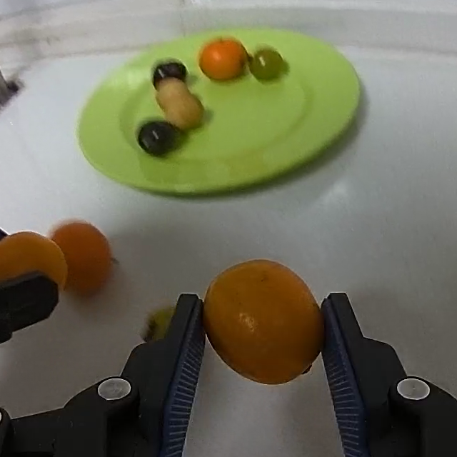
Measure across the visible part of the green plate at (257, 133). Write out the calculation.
Real size ≈ 21.6 cm
Edge pixels: (78, 140), (359, 82)
Apparent size = sqrt((359 - 78)^2 + (140 - 82)^2) = 287 px
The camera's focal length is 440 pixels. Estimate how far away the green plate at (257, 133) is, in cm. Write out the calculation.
Depth = focal length * real size / apparent size = 440 * 21.6 / 287 = 33.1 cm
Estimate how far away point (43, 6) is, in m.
0.458
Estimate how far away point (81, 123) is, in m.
0.324
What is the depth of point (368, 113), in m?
0.325
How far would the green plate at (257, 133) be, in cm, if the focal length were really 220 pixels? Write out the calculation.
Depth = focal length * real size / apparent size = 220 * 21.6 / 287 = 16.6 cm
